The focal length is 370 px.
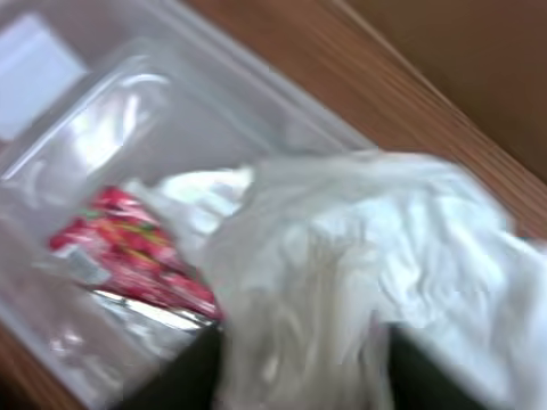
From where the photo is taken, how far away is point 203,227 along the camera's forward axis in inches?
10.96

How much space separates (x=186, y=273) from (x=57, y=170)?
158 millimetres

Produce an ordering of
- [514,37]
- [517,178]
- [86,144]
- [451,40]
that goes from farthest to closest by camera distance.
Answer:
[86,144] > [517,178] > [451,40] > [514,37]

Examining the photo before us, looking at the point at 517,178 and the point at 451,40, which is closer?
the point at 451,40

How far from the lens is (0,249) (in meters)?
0.31

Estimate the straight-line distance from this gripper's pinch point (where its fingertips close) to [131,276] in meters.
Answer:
0.18

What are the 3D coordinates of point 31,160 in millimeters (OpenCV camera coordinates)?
(-196, -37, 318)

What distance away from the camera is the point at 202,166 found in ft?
1.03

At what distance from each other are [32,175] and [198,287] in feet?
0.60

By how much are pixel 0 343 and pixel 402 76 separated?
15.41 inches

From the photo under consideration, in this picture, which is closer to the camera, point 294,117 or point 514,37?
point 514,37

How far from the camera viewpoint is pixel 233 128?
320 millimetres

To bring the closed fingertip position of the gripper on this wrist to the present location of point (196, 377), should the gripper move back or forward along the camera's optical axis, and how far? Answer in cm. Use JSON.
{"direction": "back", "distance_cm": 1.9}

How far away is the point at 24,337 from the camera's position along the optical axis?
293 millimetres

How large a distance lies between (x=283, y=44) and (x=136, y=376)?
304mm

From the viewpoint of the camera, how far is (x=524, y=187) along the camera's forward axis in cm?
29.2

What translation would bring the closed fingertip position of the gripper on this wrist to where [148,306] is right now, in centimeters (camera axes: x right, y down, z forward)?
(-8.7, 3.1, 14.8)

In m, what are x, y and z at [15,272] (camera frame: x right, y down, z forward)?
(-0.202, 0.053, 0.307)

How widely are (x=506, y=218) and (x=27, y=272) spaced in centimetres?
38.7

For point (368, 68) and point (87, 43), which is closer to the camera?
point (87, 43)

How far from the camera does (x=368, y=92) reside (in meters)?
0.33

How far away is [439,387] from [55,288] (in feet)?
1.03

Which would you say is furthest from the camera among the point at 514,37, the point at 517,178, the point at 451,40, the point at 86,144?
the point at 86,144

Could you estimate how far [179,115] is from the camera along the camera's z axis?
32.7 cm

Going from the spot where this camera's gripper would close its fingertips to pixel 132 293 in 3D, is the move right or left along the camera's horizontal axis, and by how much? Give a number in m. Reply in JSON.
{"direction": "left", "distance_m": 0.098}

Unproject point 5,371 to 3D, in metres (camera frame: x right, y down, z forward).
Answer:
(-0.195, 0.122, 0.287)

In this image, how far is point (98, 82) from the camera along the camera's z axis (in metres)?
0.33
